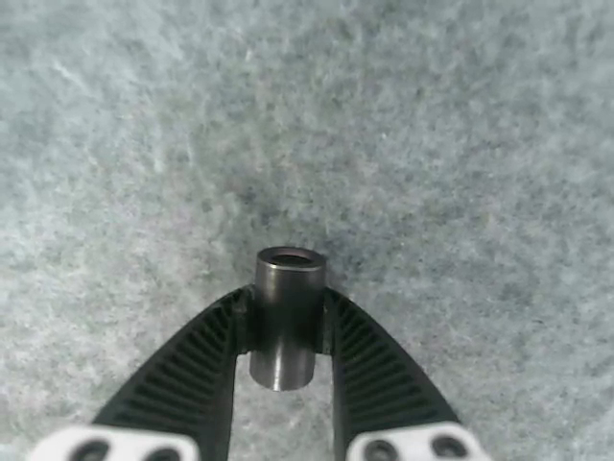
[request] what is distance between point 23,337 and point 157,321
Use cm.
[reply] 4.5
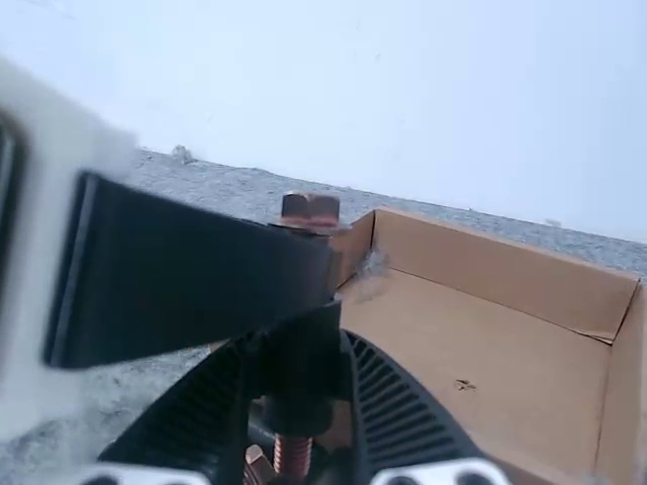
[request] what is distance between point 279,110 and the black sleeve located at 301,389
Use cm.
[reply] 41.7
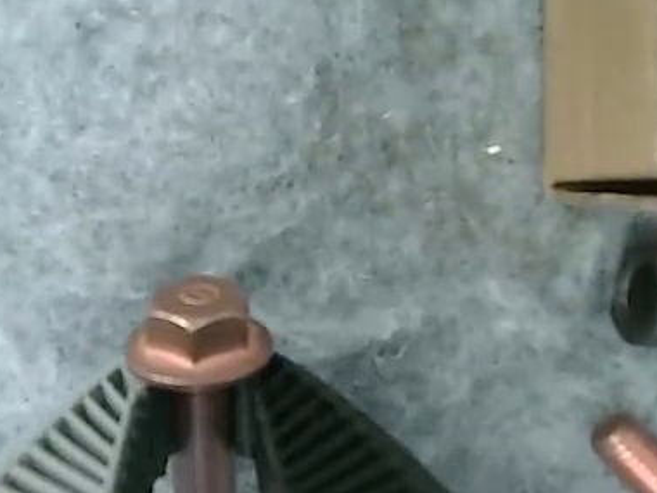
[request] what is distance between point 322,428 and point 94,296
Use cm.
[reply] 4.8
